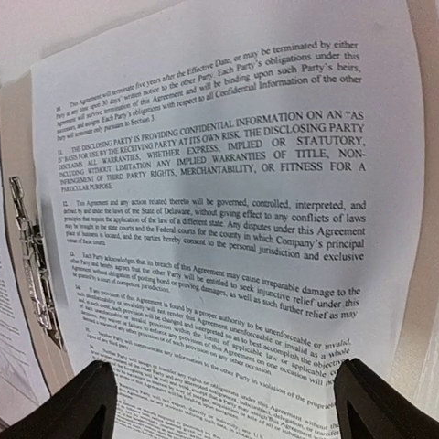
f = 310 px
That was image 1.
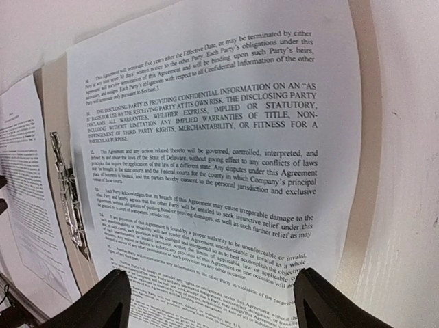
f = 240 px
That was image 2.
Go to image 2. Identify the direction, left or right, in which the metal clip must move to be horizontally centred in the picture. right
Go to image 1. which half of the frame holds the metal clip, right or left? left
